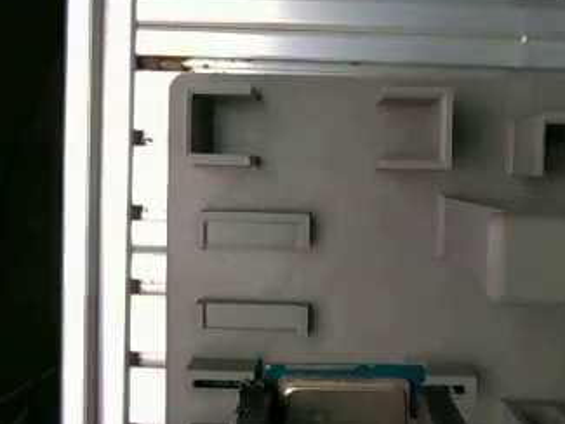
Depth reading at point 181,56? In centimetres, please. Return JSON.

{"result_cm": 36.7}

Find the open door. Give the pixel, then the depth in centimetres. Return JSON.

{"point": null, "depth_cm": null}

